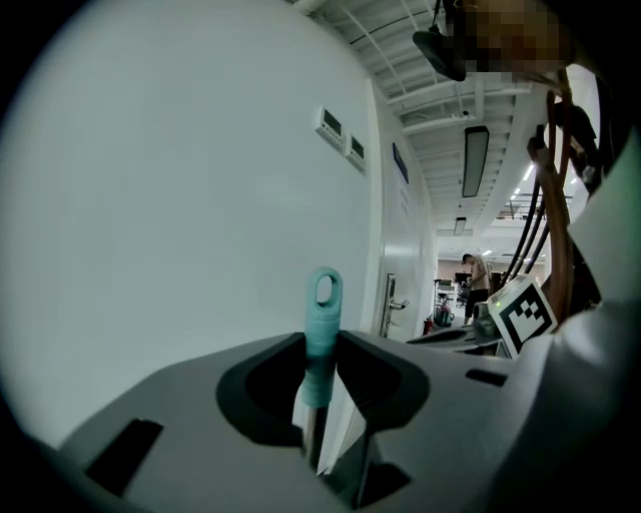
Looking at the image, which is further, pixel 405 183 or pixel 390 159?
pixel 405 183

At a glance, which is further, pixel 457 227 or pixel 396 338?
pixel 457 227

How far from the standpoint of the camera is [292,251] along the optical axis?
0.830 feet

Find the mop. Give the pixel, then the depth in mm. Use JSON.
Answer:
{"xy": [324, 313], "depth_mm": 91}

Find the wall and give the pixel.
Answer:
[180,199]

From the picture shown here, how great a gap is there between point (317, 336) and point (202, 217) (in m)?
0.181

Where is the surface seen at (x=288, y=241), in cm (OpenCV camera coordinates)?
(-5.2, -2.5, 24.6)

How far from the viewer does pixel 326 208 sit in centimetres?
31.1

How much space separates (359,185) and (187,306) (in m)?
0.464

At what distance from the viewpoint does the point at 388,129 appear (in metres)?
0.657

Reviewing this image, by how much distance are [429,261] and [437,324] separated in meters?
2.317

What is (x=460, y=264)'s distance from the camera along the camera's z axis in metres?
4.553

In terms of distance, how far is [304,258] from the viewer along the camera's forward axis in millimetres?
273

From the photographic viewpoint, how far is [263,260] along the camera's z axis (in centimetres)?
21.4

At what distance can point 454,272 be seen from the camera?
4614 millimetres

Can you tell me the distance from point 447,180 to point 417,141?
1081mm

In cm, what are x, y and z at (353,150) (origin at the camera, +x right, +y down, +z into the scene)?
(9.2, -29.7, 36.7)

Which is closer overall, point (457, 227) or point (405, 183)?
point (405, 183)

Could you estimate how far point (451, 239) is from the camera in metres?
4.032
